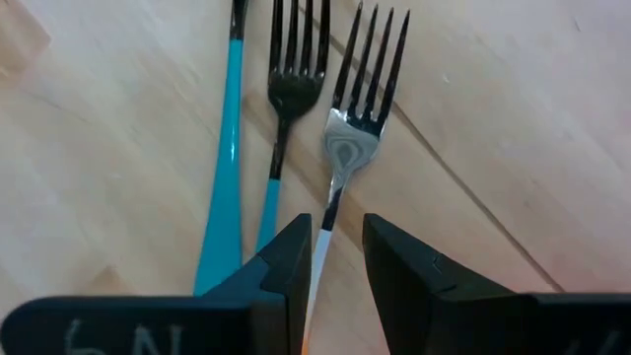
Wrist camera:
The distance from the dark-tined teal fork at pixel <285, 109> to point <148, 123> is 67 mm.
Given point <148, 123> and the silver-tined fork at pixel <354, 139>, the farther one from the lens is point <148, 123>.
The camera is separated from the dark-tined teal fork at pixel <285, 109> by 130 mm.
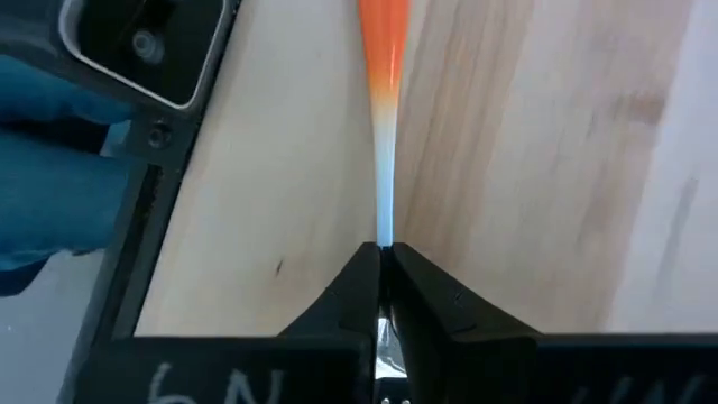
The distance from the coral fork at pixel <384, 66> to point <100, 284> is 122 mm.
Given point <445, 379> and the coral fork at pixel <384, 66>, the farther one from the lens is the coral fork at pixel <384, 66>.
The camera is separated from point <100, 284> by 125 mm.
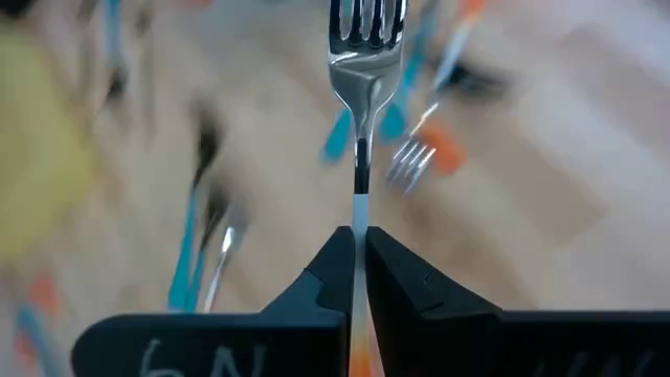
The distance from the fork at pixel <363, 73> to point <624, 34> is 241 mm.
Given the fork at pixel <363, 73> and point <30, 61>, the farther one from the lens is point <30, 61>.
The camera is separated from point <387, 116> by 277 mm.
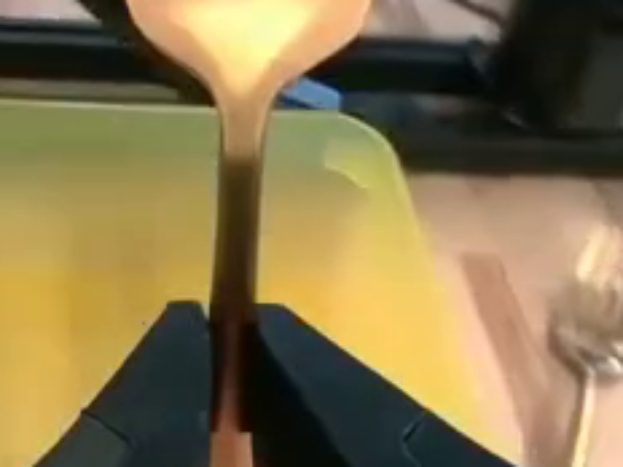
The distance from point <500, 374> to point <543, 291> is 46 mm.
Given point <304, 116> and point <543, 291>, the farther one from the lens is point <543, 291>.
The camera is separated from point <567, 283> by 342 mm.
